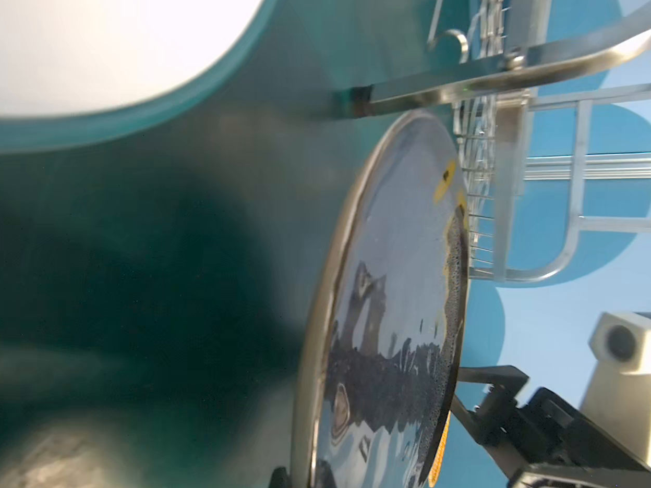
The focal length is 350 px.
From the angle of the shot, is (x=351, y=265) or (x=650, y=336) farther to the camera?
(x=650, y=336)

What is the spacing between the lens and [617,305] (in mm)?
705

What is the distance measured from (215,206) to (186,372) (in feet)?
0.178

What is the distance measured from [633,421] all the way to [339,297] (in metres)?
0.240

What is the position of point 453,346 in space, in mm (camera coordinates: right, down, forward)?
(82, 64, 231)

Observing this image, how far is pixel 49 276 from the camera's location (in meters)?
0.075

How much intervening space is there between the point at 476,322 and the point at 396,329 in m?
0.716

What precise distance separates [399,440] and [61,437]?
0.143 metres

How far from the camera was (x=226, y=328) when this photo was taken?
0.130 m

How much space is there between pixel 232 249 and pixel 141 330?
0.043 metres

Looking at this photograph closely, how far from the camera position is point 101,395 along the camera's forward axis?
0.087 meters

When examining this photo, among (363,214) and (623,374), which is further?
(623,374)

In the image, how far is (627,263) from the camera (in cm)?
72.3

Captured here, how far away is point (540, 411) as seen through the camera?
0.273 m

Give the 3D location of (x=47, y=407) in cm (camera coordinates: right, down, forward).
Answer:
(-6.7, 3.6, 7.5)

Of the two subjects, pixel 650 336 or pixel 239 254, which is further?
pixel 650 336

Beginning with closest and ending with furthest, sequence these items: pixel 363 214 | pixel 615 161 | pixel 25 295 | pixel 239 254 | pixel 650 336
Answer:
pixel 25 295 → pixel 363 214 → pixel 239 254 → pixel 650 336 → pixel 615 161

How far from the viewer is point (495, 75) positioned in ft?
0.564

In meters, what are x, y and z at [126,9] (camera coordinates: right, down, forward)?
(-0.037, -0.040, 0.065)

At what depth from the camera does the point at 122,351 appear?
0.302 feet

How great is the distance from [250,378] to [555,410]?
0.240 metres

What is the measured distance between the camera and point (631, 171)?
2.528 feet

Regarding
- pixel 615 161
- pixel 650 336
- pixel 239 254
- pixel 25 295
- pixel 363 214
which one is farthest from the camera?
pixel 615 161
